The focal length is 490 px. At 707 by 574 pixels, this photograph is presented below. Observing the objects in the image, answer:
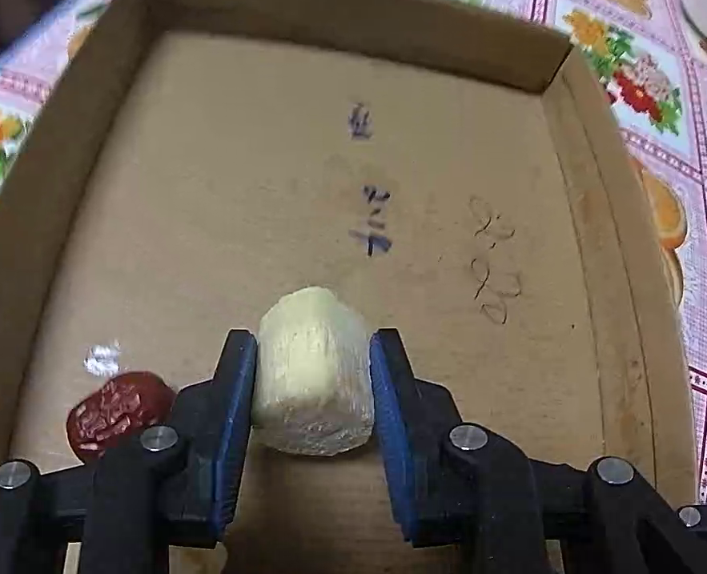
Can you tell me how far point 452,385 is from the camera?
152 mm

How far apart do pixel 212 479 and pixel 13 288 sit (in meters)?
0.09

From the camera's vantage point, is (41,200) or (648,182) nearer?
(41,200)

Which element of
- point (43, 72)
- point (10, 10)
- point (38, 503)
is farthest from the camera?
point (10, 10)

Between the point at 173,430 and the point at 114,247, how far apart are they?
8.9 cm

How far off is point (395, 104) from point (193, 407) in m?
0.15

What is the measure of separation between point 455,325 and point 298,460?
66 mm

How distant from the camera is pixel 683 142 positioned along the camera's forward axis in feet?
0.77

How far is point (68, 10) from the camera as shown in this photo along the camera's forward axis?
7.79 inches

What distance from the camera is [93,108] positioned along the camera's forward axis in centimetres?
15.3

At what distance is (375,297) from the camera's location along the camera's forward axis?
0.522 feet

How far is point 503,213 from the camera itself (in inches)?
7.25

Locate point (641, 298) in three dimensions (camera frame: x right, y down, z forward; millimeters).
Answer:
(102, 7, 154)

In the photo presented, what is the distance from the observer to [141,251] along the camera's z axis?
0.15 metres

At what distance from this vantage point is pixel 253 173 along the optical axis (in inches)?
6.70

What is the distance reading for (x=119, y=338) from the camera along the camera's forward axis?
0.14 metres

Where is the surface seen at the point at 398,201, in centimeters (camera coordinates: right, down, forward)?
(1.6, -3.1, 17.6)

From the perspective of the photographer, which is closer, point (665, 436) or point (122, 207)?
point (665, 436)

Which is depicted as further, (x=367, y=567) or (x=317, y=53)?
(x=317, y=53)

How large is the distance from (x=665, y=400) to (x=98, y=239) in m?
0.20

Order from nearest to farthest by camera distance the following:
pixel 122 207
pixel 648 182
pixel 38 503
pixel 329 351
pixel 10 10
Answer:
pixel 38 503 < pixel 329 351 < pixel 122 207 < pixel 648 182 < pixel 10 10

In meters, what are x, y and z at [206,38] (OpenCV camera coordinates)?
(-0.065, -0.111, 0.196)

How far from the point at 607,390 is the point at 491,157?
0.10 m
